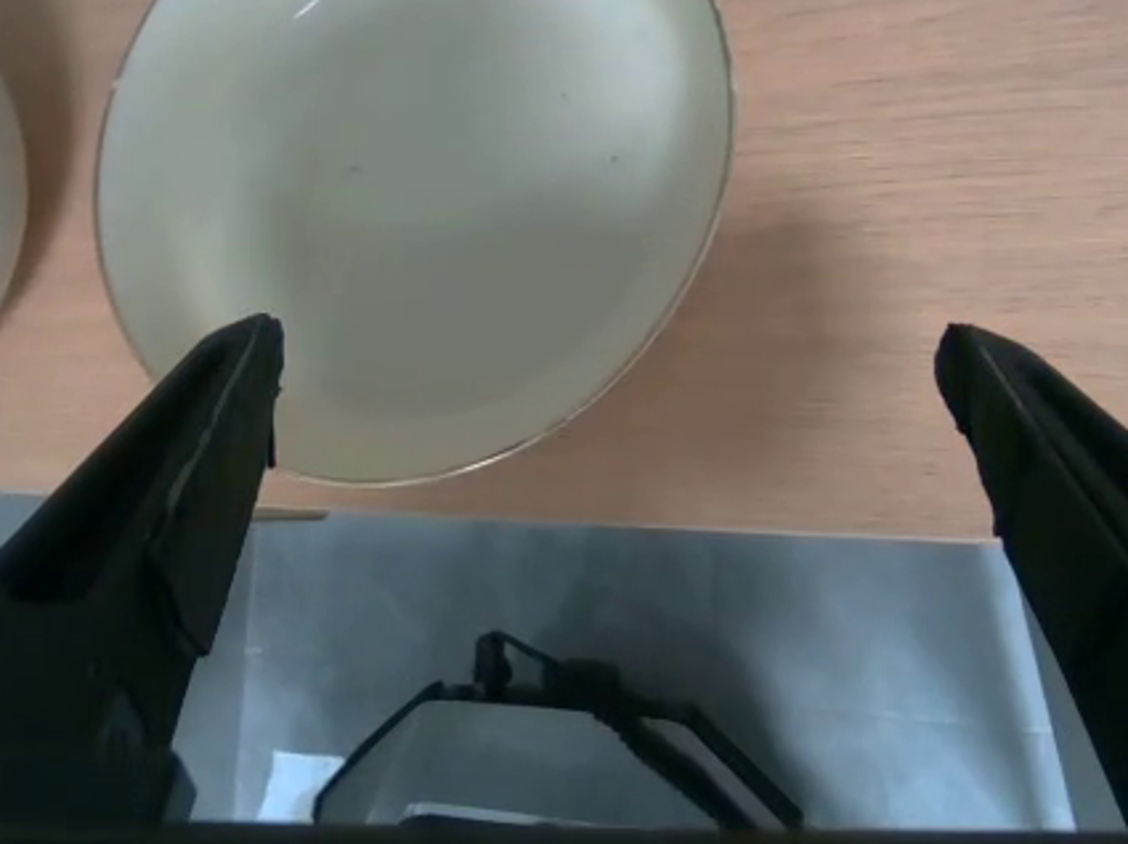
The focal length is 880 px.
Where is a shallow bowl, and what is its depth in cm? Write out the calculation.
Pixel: (412, 157)
Opposite edges: (96, 189), (725, 189)
Size in the image = 725 - 96 = 629 px
True size ≈ 14.8 cm
Distance from the camera = focal length × true size / size in the image = 880 × 14.8 / 629 = 20.7 cm
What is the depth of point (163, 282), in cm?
21.1
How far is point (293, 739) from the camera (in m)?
1.024
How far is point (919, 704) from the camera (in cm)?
86.8
